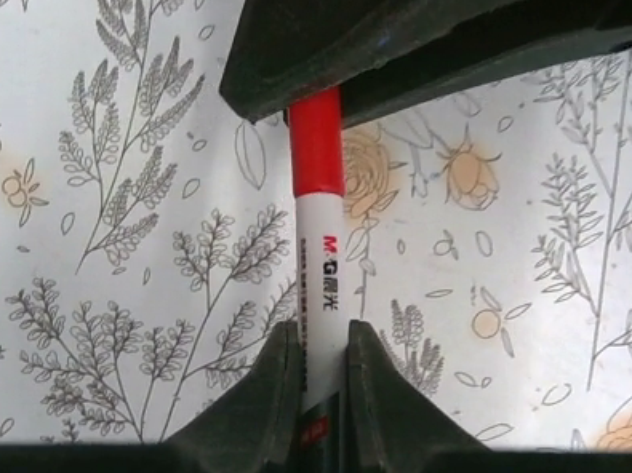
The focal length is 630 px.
### camera to pixel (234, 229) distance pls
(in cm) A rough figure will do.
19 centimeters.

### Which is closest to the camera between pixel (509, 323) and pixel (327, 179)?
Pixel (327, 179).

### What distance is pixel (530, 317) from the camera at? (in cm) A rough figure will do.
20 centimeters.

### Compute the depth of pixel (178, 323) in camera coordinates. (in cm) A rough figure will do.
19 centimeters.

